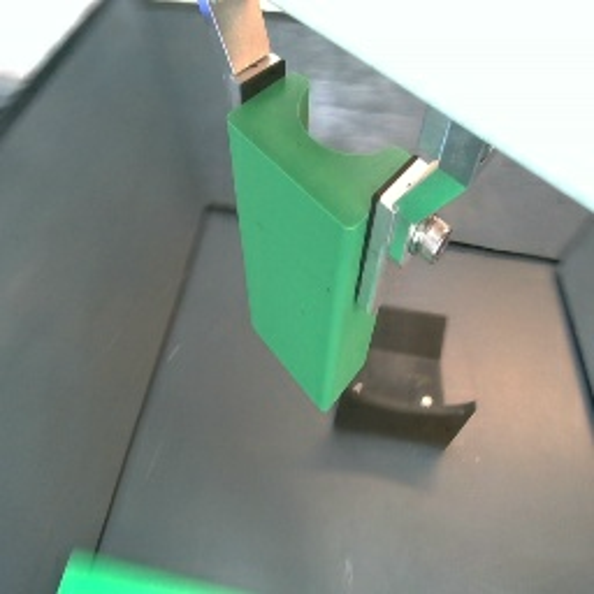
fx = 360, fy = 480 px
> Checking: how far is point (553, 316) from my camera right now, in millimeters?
Somewhere near 461mm.
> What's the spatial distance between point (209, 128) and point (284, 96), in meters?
Close to 0.398m.
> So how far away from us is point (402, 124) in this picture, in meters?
I'd estimate 0.485m.
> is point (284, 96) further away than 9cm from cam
Yes
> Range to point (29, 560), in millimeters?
Estimated at 292mm.
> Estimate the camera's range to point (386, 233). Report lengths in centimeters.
Estimated at 11.3cm.
